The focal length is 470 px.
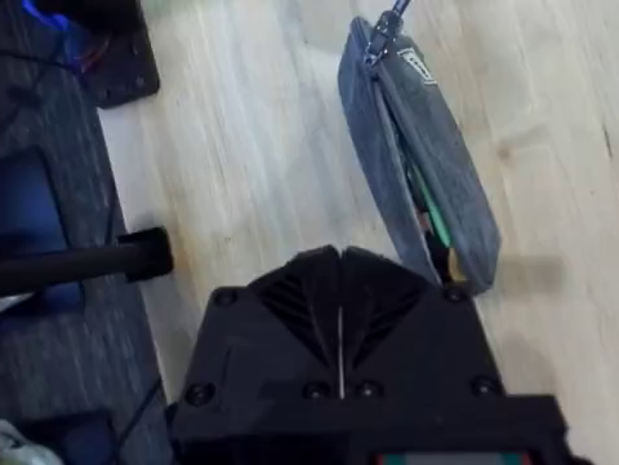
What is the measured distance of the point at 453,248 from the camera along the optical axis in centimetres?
35.6

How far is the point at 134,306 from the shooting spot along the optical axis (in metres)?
1.394

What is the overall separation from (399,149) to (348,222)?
11.4 centimetres

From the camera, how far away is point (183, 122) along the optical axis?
1.518ft

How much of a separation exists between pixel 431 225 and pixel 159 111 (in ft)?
0.941

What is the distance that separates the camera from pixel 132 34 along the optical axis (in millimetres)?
460

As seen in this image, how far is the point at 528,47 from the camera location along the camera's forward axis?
0.396 m

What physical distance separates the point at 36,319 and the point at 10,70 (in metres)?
0.759

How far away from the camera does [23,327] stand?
146.8 cm

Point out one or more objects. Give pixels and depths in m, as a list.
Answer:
- bag (415, 142): 0.332 m

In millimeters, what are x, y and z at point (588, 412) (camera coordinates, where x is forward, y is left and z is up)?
(394, -240, -155)

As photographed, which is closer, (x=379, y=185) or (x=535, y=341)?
(x=379, y=185)

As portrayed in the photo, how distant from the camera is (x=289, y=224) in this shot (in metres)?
0.444

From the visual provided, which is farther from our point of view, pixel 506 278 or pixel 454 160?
pixel 506 278

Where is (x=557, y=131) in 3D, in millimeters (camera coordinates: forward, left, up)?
(393, -214, 87)

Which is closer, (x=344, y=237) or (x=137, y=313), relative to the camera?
(x=344, y=237)

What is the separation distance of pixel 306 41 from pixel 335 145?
0.100 m

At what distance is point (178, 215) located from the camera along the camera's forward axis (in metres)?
0.466
